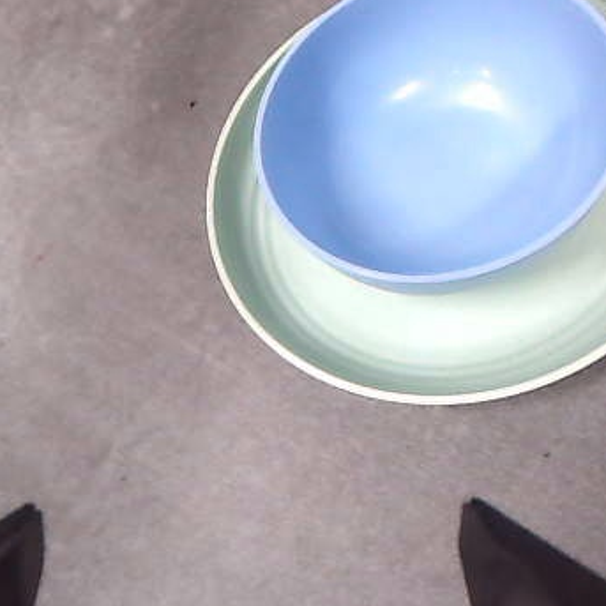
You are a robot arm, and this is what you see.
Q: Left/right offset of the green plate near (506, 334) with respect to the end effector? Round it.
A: About 10cm to the right.
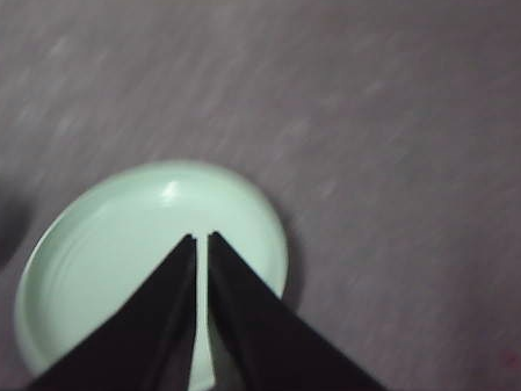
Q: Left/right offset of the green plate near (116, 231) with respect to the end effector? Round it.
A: About 7cm to the left.
